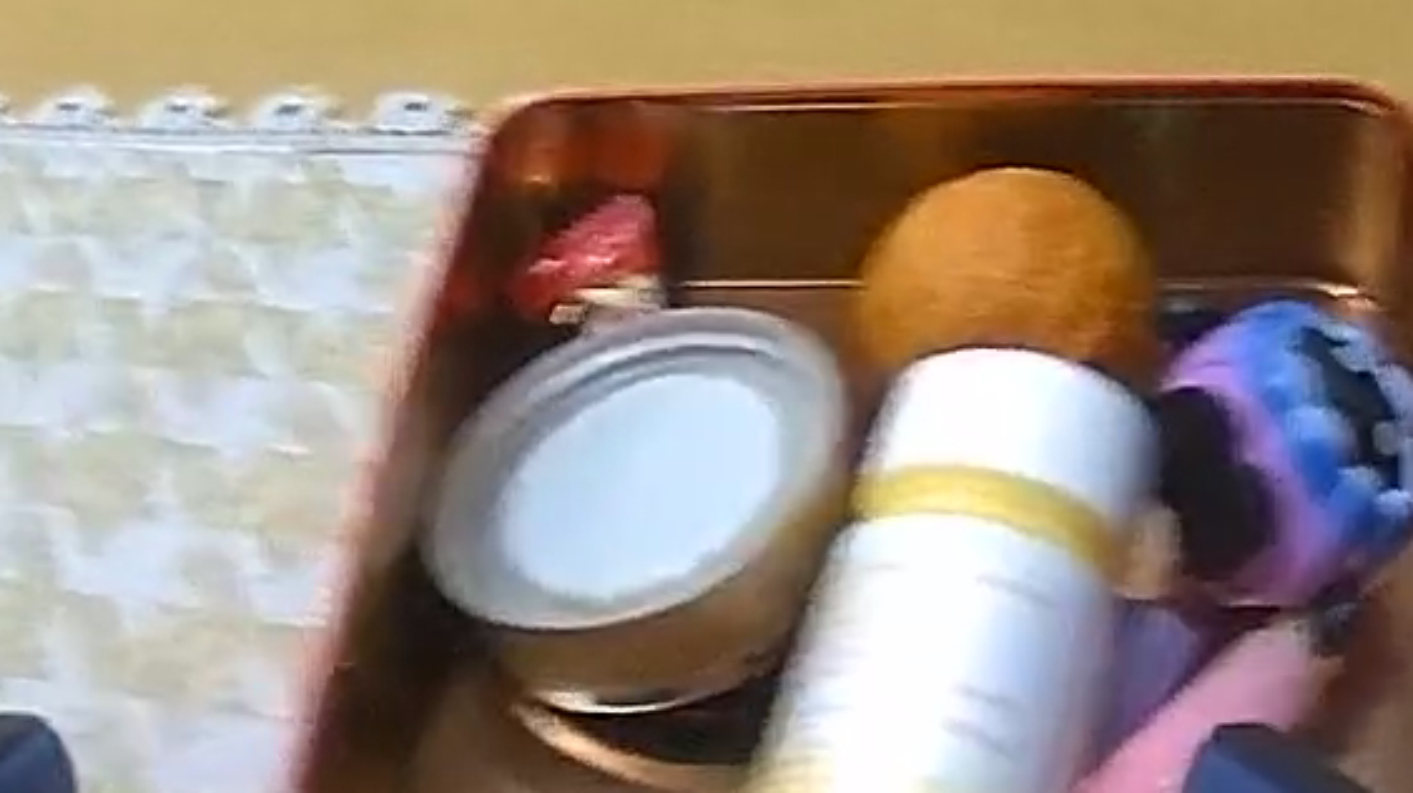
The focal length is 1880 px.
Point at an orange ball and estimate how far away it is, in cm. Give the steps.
Pixel: (1005, 267)
Opposite edges: (861, 265), (1154, 277)
Size in pixels = sqrt((1154 - 861)^2 + (277 - 265)^2) = 293 px
Actual size ≈ 5.3 cm
Distance = focal length * actual size / size in pixels = 1880 * 5.3 / 293 = 34.0 cm
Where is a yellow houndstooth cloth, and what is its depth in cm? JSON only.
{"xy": [76, 355], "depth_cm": 42.4}
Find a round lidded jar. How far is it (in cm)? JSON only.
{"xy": [641, 493], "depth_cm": 32.1}
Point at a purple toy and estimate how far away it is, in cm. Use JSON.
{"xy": [1306, 442], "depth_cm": 28.1}
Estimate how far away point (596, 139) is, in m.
0.368
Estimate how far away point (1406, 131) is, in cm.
32.4
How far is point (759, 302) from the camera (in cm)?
38.7
